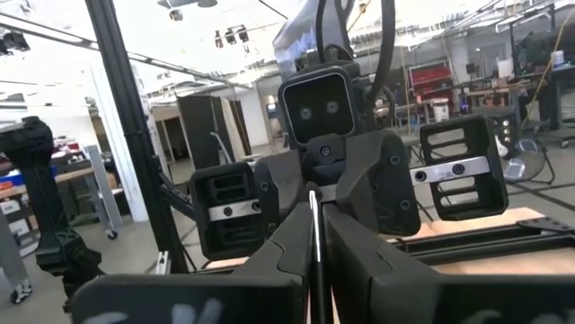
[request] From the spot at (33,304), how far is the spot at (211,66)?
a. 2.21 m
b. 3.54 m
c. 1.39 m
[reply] b
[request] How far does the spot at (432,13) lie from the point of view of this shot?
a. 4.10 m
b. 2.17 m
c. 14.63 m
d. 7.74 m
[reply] a
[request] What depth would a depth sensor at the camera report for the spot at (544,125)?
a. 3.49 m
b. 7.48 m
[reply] a
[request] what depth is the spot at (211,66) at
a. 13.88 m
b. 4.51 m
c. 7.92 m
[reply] b
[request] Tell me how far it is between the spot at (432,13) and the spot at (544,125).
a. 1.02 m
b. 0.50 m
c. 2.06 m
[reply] c
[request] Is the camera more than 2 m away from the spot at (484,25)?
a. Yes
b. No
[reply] a
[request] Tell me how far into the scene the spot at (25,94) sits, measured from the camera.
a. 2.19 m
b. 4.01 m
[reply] b
